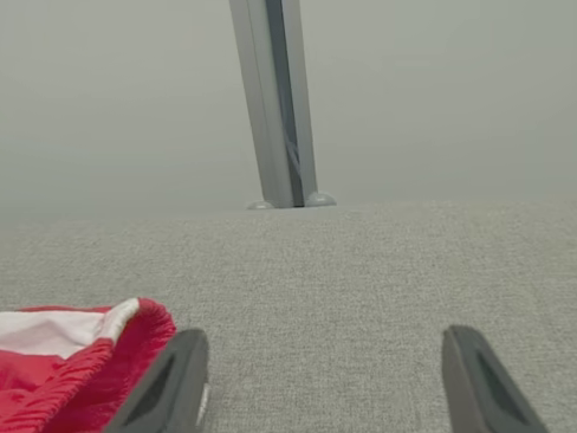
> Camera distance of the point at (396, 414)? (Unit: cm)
The depth is 21.3 cm.
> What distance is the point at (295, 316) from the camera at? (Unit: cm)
It's about 27.7 cm away.
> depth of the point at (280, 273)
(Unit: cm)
Depth: 31.8 cm.
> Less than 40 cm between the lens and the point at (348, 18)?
Nope
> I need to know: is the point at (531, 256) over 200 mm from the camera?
Yep
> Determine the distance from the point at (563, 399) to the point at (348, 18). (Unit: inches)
About 19.9 in apart.
